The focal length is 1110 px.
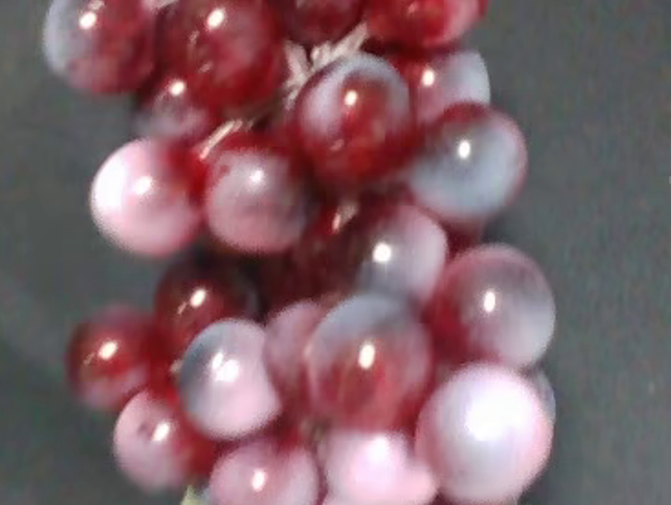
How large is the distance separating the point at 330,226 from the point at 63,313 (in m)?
0.077

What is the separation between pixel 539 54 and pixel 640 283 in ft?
0.182

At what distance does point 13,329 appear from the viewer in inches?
9.05

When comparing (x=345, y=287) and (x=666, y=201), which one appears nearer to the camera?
(x=345, y=287)

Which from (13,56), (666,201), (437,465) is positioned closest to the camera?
(437,465)

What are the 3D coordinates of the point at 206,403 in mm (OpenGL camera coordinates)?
(-22, -25, -186)

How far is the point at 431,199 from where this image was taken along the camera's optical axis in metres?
0.178

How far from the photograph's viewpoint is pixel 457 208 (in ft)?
0.583

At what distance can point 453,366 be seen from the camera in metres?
0.165

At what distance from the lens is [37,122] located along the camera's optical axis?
0.228 m

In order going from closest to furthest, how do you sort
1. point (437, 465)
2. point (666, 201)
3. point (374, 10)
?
point (437, 465) → point (374, 10) → point (666, 201)

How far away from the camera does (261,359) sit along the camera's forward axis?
0.187 m

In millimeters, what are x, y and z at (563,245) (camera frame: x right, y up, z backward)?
(50, 2, -247)

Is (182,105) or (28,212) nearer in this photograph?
(182,105)

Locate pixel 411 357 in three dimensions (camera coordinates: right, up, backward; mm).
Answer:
(11, -15, -161)

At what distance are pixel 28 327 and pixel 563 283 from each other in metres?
0.115

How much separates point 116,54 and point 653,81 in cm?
12.3

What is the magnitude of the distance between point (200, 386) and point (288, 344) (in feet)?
0.062

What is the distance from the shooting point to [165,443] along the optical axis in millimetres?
194

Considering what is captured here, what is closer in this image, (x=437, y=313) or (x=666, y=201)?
(x=437, y=313)

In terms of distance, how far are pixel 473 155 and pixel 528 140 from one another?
0.073 meters

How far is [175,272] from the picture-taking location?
0.676 feet

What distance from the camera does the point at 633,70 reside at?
0.808 ft
